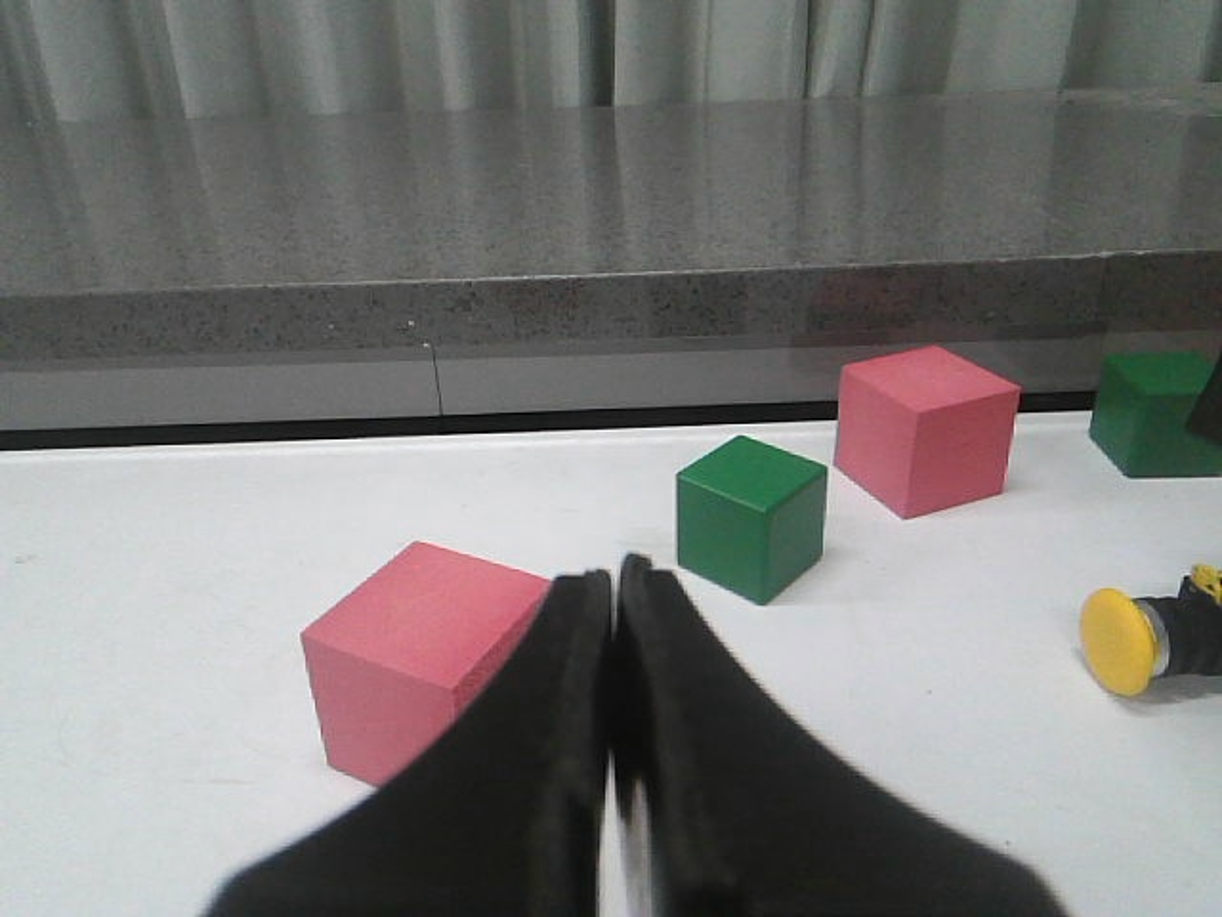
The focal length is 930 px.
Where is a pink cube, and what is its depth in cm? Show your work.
Pixel: (430, 652)
Edges: (321, 733), (492, 561)
Span in pixels = sqrt((492 - 321)^2 + (733 - 561)^2) = 243 px
Real span: about 8.1 cm
Depth = focal length * real span / span in pixels = 930 * 8.1 / 243 = 31.0 cm
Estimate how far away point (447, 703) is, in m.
0.285
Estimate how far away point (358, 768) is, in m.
0.322
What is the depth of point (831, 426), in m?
0.557
